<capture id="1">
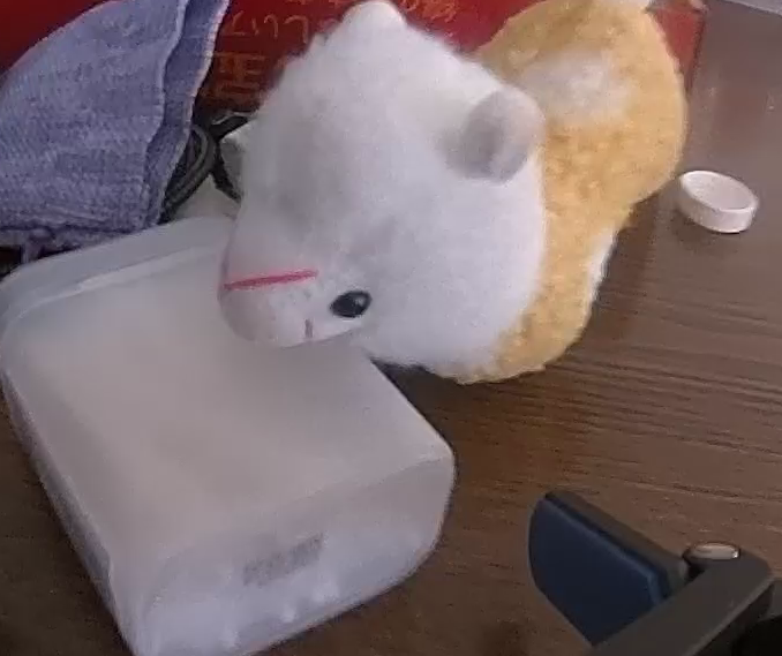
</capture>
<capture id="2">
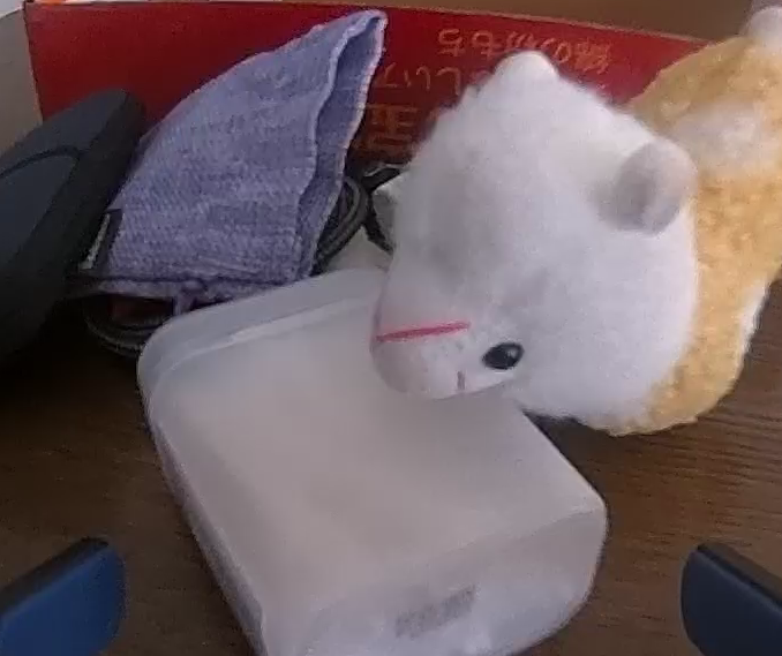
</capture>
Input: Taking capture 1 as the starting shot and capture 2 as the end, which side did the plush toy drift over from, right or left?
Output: Left
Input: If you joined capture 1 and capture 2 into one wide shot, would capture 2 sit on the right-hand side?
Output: No
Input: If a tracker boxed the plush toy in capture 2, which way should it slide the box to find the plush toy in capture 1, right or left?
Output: Left
